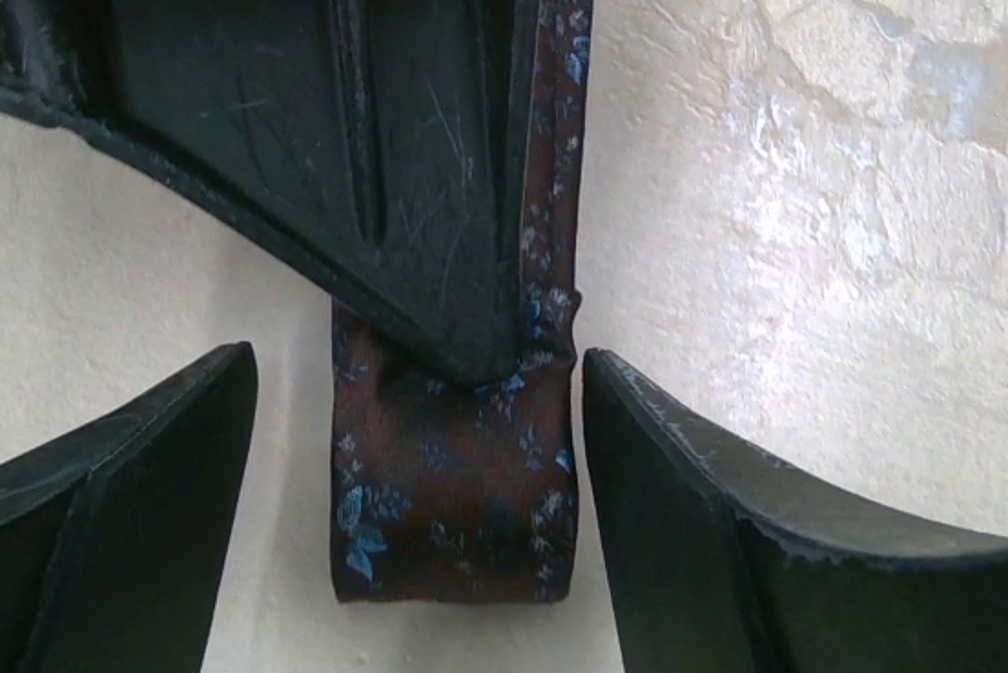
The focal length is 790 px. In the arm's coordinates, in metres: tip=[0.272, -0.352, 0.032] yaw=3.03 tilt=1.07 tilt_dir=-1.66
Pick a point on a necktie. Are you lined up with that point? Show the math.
Necktie: at (452, 455)
Going straight down, the gripper lands at: (415, 368)
Gap right in the image ≈ 0.007 m
Gap up in the image ≈ -0.015 m
Image right, in the arm's axes = (cos(yaw), sin(yaw)) = (cos(3.03), sin(3.03)) = (-0.994, 0.111)
Image up, in the arm's axes = (-sin(yaw), cos(yaw)) = (-0.111, -0.994)
Move = gap right × image right + gap up × image up = 0.007 × (-0.994, 0.111) + (-0.015) × (-0.111, -0.994) = (-0.005, 0.016) m
Target = tip + move = (0.272, -0.352) + (-0.005, 0.016) = (0.267, -0.336) m
Length of the move = √((-0.005)² + 0.016²) = 0.017 m
Lined up (within 0.02 m)? 0.017 < 0.02, so yes
